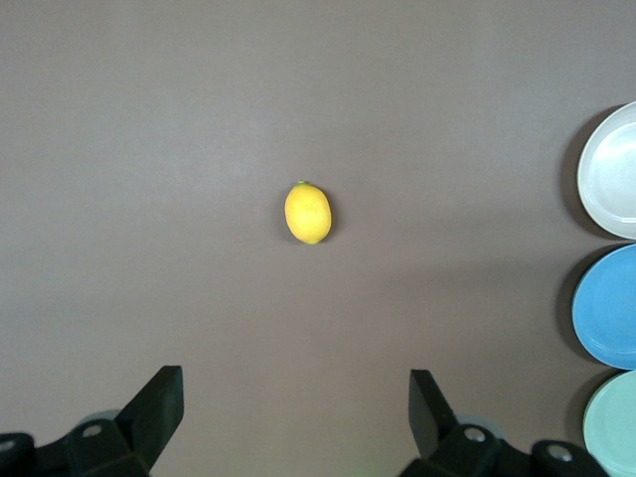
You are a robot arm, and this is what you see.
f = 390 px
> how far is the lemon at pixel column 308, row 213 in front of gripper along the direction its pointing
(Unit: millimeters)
Around 382 millimeters
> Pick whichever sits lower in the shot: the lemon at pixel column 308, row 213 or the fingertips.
The fingertips
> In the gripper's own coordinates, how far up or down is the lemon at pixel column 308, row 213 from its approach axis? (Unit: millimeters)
Up: 70 millimeters
